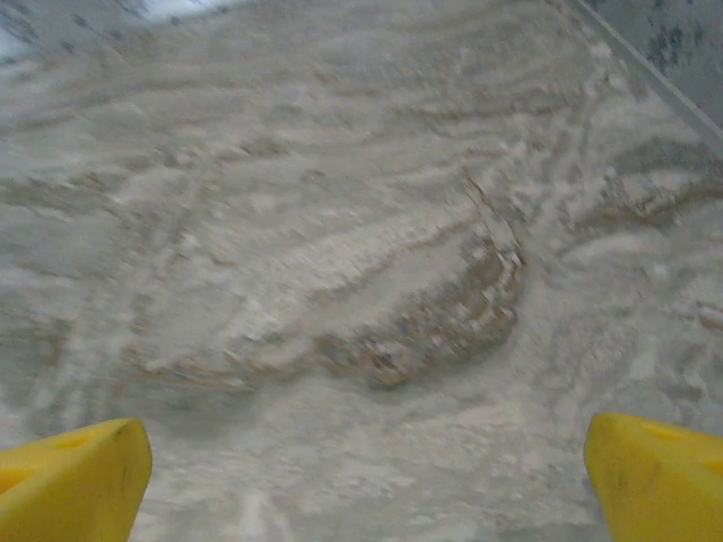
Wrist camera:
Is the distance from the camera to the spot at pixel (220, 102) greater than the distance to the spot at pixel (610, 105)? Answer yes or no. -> yes
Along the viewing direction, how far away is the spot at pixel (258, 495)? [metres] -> It's about 0.183 m away.
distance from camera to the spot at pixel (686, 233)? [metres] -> The camera is 0.218 m from the spot at pixel (686, 233).
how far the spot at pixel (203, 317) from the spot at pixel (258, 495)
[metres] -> Approximately 0.097 m.
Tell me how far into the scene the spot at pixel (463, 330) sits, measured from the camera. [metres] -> I'd say 0.212 m.
